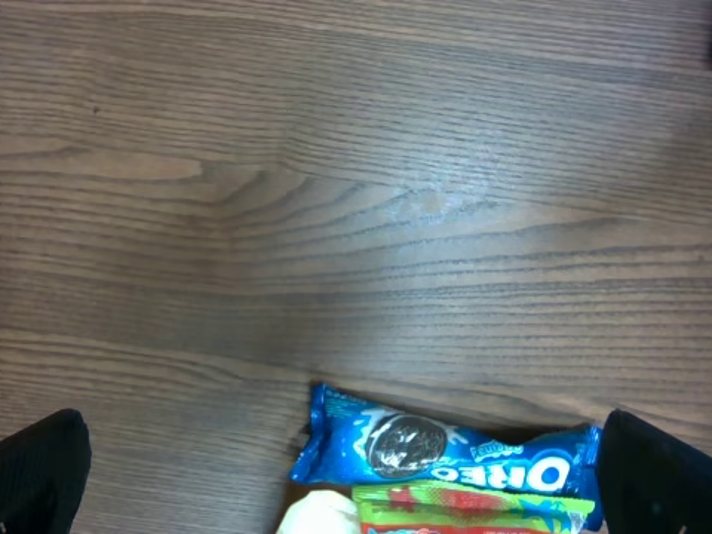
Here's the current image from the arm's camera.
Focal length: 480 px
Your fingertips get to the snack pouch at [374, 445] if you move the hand 0.9 inches right, 5.7 inches down and 5.4 inches forward.
